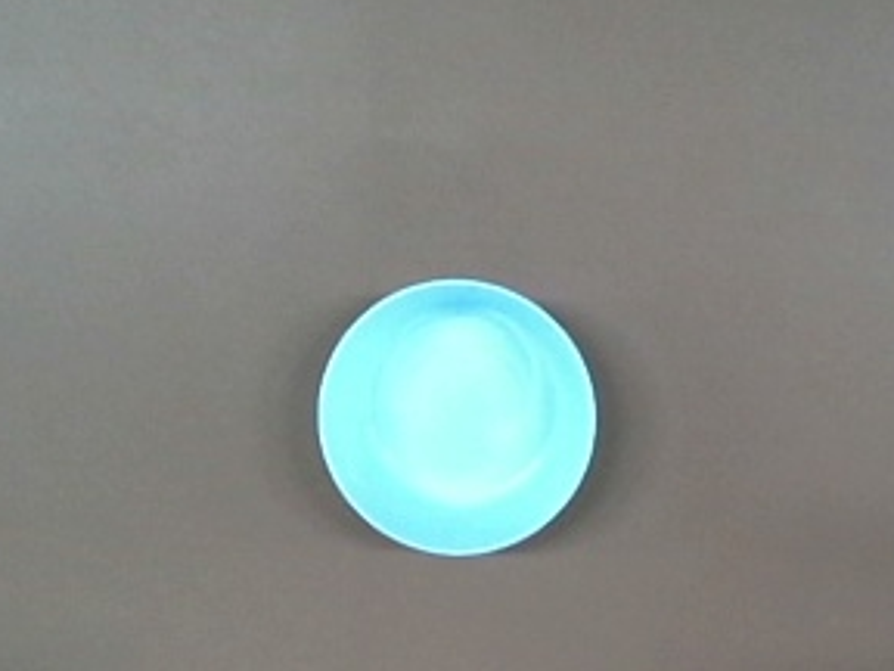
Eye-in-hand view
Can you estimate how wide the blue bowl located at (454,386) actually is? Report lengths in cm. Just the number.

11.9

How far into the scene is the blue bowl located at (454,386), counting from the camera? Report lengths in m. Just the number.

0.555

